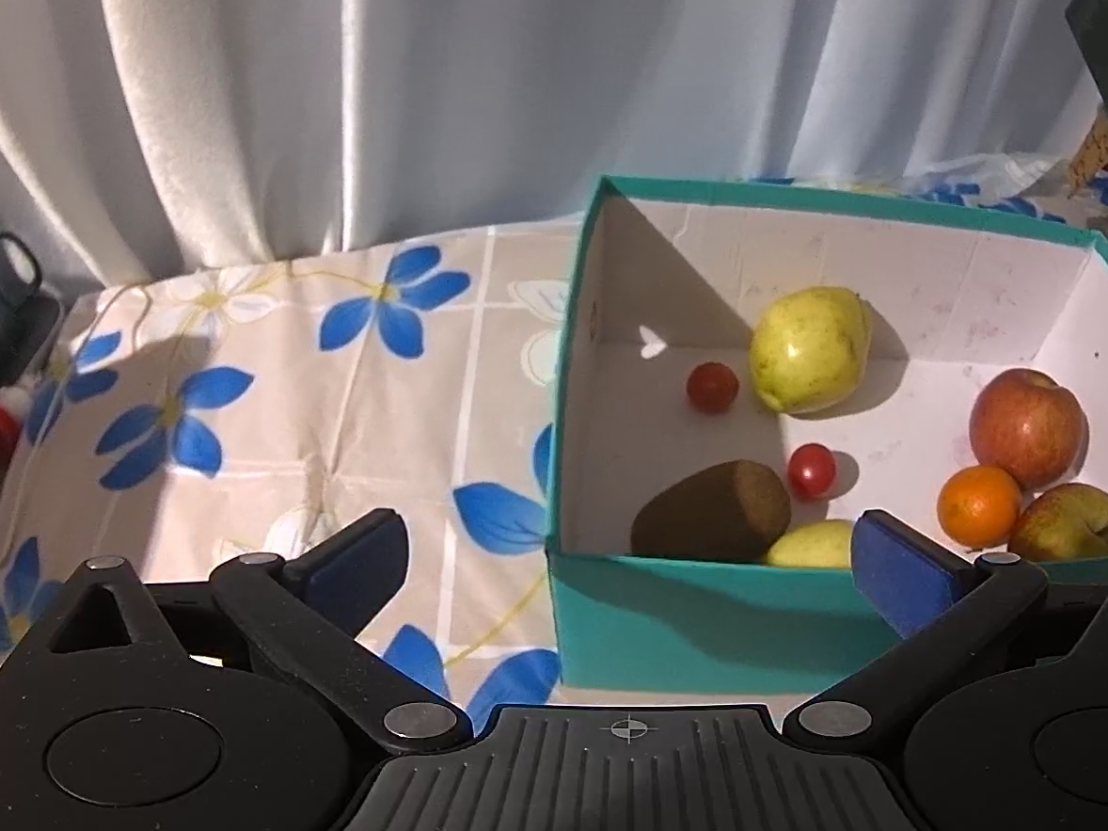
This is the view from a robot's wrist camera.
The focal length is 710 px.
After rotating the frame by 180°, which direction from the red apple, left or right, would you look to find the kiwi?
(a) right
(b) left
Answer:
a
Which side, right or left, should the arm veer to deliberately nudge the yellow pear?
(a) right
(b) left
Answer:
a
Approaching the kiwi to sweep it over to the red apple: come at it from the right or left, in camera terms?
(a) left
(b) right
Answer:
a
Suppose the image is rotated 180 degrees. Which of the yellow pear or the kiwi would end up nearer the top edge?
(a) the kiwi
(b) the yellow pear
Answer:
a
